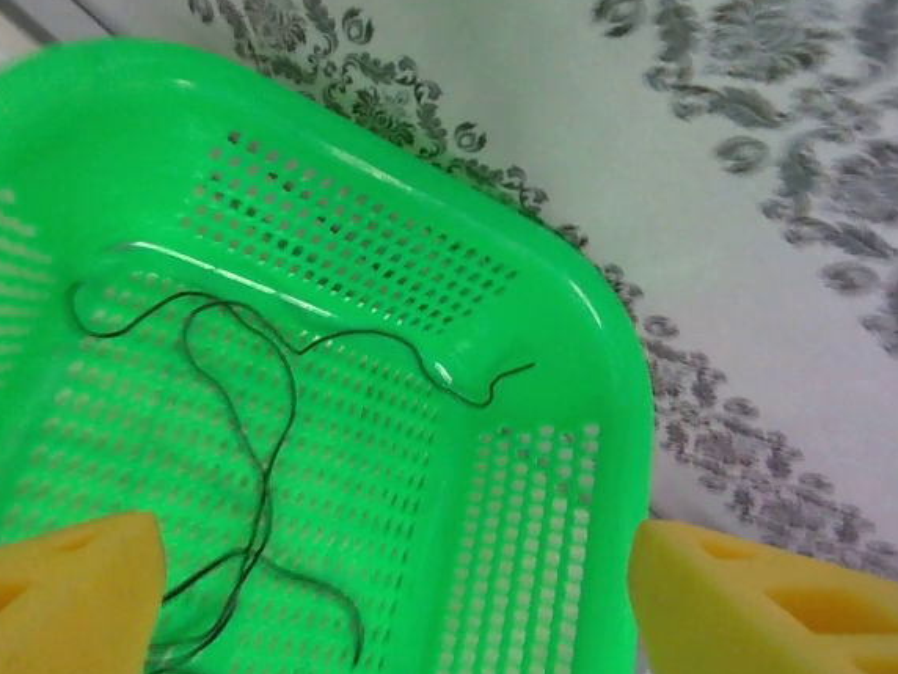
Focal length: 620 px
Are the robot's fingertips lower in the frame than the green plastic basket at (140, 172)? yes
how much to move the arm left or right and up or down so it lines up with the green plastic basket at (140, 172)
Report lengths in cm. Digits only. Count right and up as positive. -9.1, 2.4
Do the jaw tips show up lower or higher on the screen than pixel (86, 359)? lower
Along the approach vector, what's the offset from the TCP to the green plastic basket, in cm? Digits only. 14.9
